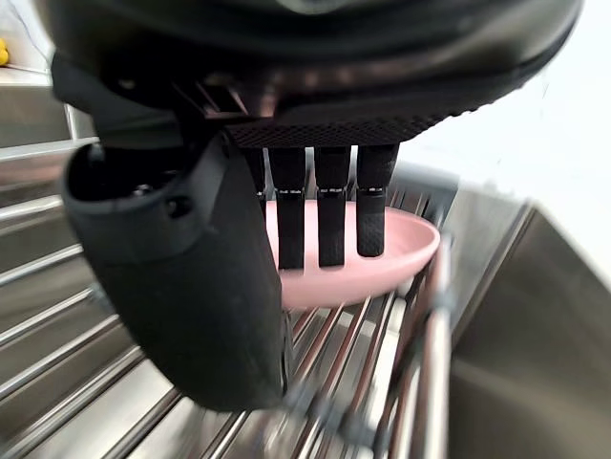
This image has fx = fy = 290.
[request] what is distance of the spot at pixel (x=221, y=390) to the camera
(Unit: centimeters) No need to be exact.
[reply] 7 centimeters
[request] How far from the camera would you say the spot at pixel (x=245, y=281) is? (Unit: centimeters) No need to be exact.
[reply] 6 centimeters
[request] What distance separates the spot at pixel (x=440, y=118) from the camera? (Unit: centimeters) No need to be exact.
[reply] 6 centimeters
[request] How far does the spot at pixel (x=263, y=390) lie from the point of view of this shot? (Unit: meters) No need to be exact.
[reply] 0.08 meters
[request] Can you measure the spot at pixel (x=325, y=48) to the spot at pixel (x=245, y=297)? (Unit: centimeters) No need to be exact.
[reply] 5 centimeters
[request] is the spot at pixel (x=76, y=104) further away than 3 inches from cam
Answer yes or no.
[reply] no
